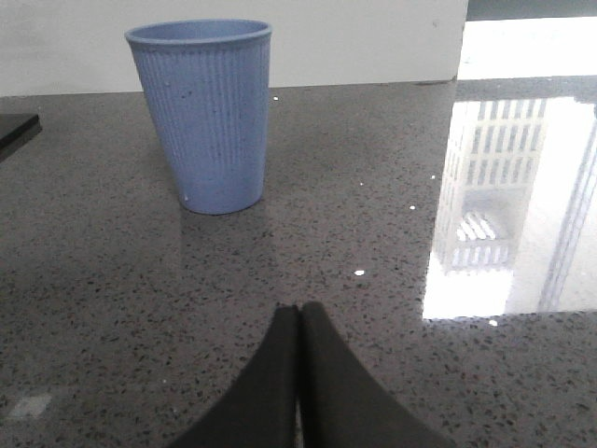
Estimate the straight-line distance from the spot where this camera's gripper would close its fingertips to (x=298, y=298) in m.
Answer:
0.103

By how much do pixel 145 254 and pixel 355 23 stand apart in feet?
1.266

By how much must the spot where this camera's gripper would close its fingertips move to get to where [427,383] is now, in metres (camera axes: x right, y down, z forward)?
(0.047, 0.032, 0.058)

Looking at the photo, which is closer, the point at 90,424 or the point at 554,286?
the point at 90,424

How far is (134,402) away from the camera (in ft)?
0.560

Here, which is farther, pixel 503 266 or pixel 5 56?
pixel 5 56

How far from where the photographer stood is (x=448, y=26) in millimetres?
523

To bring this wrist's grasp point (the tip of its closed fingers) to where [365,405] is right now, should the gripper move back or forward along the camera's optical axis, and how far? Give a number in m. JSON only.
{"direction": "back", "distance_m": 0.046}

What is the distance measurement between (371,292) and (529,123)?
29.5 cm

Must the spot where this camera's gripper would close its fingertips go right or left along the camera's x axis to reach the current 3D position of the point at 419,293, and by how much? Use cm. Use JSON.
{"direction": "right", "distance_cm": 5.6}

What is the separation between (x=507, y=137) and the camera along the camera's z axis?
398mm

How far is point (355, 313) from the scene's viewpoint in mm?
210

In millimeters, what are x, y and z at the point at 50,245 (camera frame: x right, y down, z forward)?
(-144, 18, 263)

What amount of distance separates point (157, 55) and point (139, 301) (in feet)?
0.404

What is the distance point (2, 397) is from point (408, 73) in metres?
0.506

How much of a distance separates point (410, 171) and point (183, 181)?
0.167 meters

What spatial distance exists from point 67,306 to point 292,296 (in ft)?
0.348

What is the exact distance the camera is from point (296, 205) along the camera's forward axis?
0.300 m

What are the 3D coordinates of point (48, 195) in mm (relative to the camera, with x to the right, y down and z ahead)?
(-177, -13, 320)

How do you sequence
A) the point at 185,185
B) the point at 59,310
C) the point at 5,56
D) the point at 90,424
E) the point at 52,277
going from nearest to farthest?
the point at 90,424 → the point at 59,310 → the point at 52,277 → the point at 185,185 → the point at 5,56

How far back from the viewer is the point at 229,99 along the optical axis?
0.248 metres

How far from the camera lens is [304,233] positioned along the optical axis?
0.882 feet

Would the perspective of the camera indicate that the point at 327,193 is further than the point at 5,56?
No

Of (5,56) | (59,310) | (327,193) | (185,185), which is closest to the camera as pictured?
(59,310)

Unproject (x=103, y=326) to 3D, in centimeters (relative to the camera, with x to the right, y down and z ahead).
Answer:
(-8.9, 5.0, 20.6)

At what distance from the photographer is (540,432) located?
6.16 inches

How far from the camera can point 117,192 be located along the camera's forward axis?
0.322 metres
